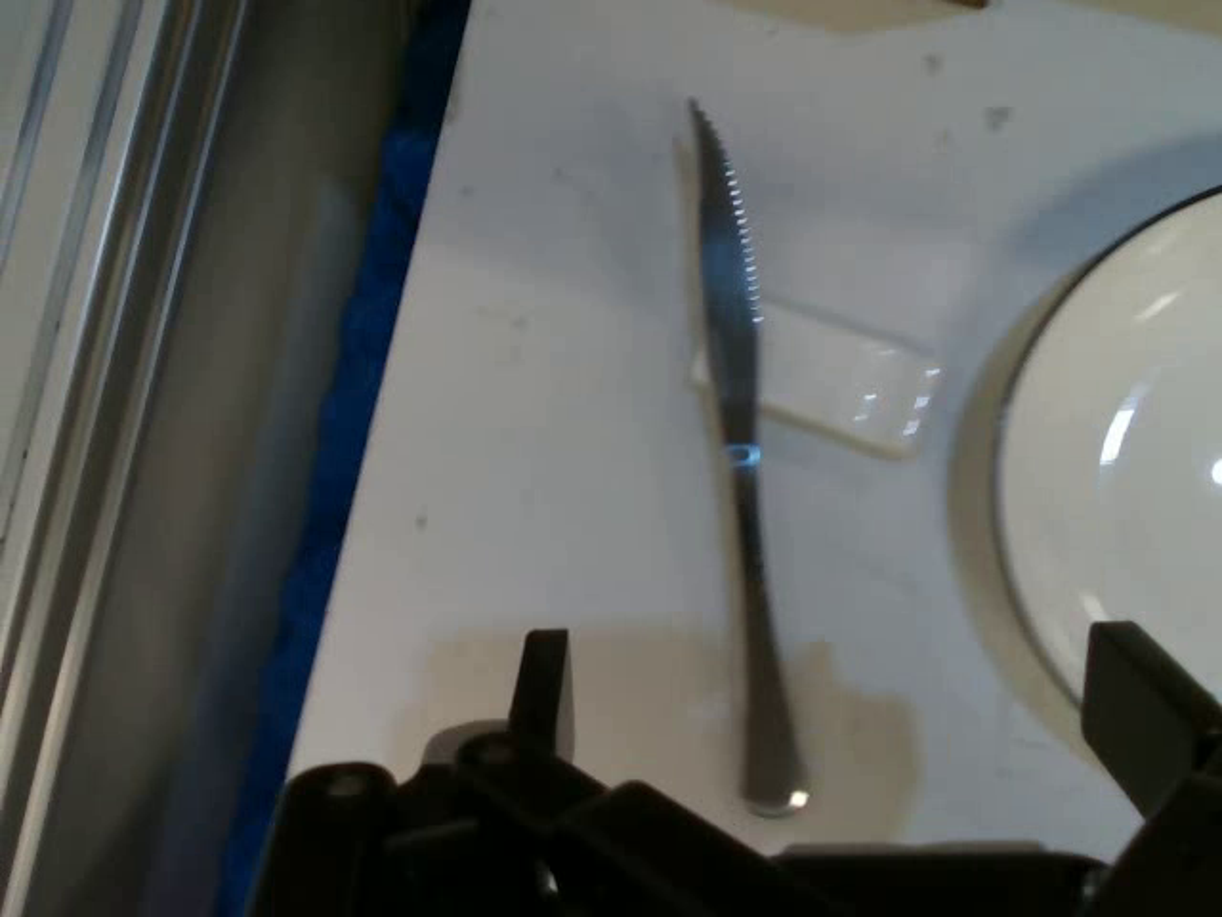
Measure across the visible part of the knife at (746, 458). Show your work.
Actual span: about 21.7 cm
Opposite edges: (720, 141), (776, 813)
Span in pixels = sqrt((776 - 720)^2 + (813 - 141)^2) = 674 px
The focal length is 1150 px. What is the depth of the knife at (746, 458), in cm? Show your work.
Depth = focal length * actual span / span in pixels = 1150 * 21.7 / 674 = 37.0 cm
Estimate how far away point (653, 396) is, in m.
0.383
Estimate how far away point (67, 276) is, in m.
0.428
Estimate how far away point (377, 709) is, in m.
0.394
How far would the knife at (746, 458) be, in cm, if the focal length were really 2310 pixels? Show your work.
Depth = focal length * actual span / span in pixels = 2310 * 21.7 / 674 = 74.4 cm
